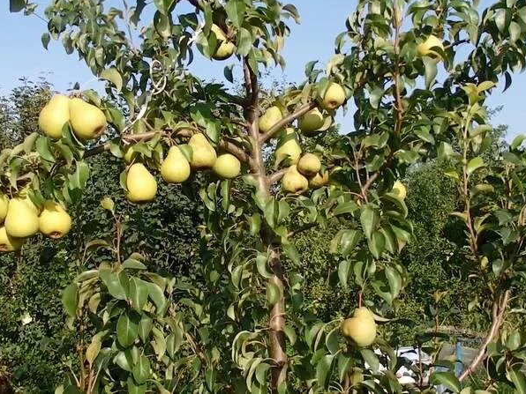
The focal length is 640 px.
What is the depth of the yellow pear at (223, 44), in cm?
155.2
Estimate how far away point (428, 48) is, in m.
1.528
